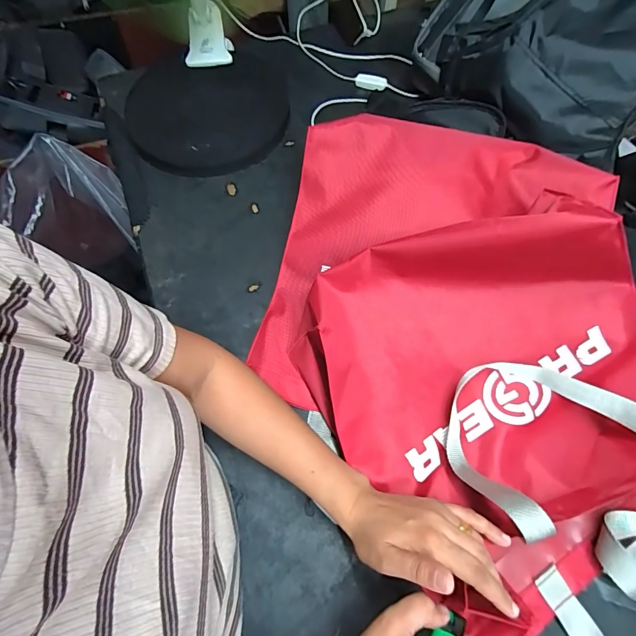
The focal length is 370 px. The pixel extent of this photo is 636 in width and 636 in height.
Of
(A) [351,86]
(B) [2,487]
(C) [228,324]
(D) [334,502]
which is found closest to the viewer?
(B) [2,487]

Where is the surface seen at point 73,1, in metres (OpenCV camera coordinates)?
(-0.733, -0.950, 1.103)

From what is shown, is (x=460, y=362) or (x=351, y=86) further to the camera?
(x=351, y=86)

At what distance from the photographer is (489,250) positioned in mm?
387

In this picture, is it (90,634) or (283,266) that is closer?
(90,634)

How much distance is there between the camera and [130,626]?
189mm

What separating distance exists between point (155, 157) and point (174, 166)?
0.035 meters

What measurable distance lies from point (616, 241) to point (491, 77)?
343 millimetres

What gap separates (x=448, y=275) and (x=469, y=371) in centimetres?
11.5

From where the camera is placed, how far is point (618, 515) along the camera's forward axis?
368 mm

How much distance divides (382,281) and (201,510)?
0.303m

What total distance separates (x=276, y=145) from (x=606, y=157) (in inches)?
18.96

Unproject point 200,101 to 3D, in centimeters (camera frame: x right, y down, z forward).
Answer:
(-21.7, -39.9, 67.9)

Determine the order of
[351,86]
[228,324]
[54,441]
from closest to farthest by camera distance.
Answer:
[54,441]
[228,324]
[351,86]

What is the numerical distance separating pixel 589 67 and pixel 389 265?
1.214ft

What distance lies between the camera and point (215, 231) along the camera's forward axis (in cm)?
55.4

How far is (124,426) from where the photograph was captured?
8.80 inches

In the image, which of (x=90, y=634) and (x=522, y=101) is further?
(x=522, y=101)

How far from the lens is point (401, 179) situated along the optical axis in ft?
1.602

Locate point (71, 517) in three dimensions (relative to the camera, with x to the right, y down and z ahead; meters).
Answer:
(-0.122, 0.099, 0.182)

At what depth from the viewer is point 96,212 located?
639 millimetres

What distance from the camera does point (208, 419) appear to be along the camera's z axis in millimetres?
358

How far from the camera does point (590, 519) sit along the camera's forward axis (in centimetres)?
37.0
